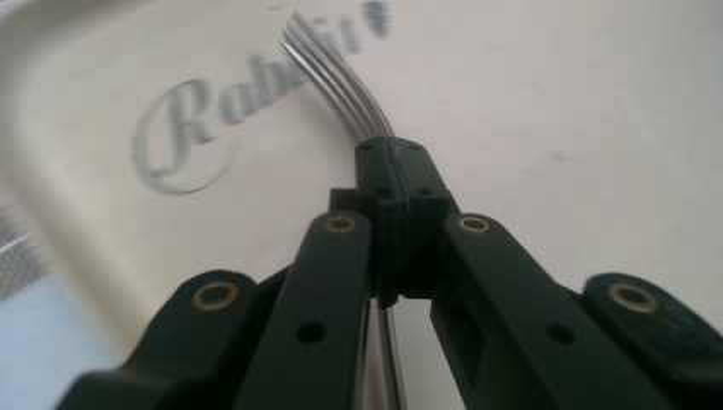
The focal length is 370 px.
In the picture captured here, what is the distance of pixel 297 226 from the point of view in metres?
0.120

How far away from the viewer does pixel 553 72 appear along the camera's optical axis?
147 millimetres

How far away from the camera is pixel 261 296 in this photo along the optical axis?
65mm

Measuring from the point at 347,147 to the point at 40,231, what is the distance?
0.311 feet

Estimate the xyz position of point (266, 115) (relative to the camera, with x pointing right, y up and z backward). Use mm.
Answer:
(-31, 30, -122)

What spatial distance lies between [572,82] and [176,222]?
0.156 m

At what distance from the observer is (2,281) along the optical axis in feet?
0.342

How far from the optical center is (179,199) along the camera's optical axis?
0.373 ft

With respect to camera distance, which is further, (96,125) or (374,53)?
(374,53)

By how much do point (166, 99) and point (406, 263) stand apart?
90mm

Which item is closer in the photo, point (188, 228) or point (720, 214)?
point (188, 228)

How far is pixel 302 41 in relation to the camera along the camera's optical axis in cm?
12.7

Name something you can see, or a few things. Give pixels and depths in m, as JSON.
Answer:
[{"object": "fork", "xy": [336, 81], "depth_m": 0.128}]

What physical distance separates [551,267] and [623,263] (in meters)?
0.033

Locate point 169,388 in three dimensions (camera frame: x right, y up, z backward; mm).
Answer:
(-23, -22, -44)

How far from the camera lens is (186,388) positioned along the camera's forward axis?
4.7 cm

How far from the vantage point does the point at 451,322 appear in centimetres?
8.1

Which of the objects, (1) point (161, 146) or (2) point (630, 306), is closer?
(2) point (630, 306)
